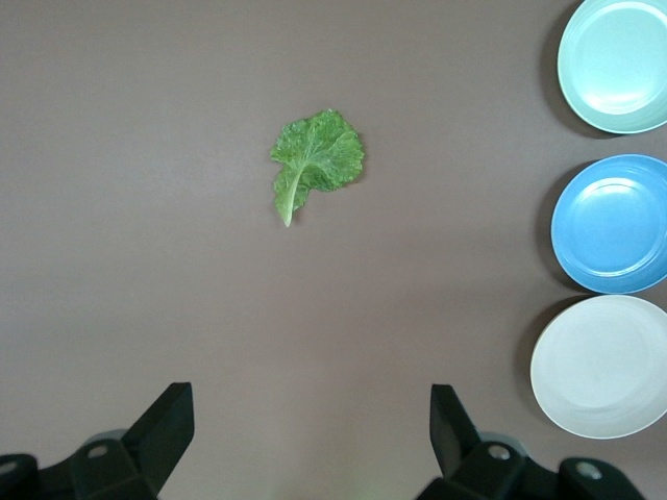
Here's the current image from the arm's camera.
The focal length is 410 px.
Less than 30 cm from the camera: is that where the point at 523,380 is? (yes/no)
No.

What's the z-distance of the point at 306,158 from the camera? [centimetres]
The range from the camera to the point at 306,158 is 57.1 cm.

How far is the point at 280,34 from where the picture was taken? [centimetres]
The image puts the point at 280,34 at a depth of 56.5 cm.

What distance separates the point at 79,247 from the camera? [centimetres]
Along the camera's viewing axis, the point at 79,247 is 61.9 cm out.

